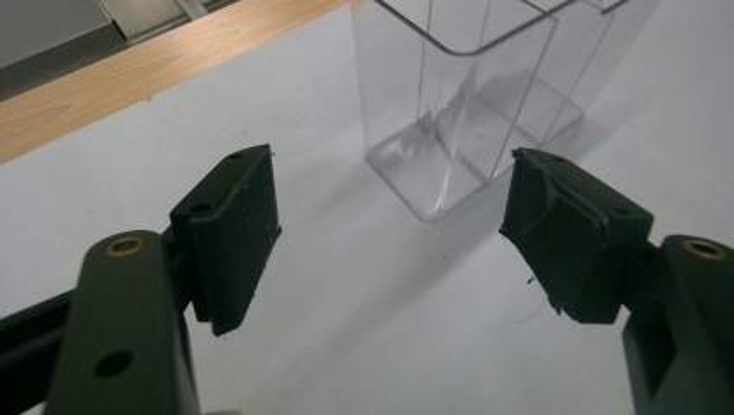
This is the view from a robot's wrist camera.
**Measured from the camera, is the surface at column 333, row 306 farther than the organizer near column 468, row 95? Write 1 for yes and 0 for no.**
1

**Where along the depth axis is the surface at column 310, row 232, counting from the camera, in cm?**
19

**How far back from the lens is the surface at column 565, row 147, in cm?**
21

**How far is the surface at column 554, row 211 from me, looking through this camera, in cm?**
9

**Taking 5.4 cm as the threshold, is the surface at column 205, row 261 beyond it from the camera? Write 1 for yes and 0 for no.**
1

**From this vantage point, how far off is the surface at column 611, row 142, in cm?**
21

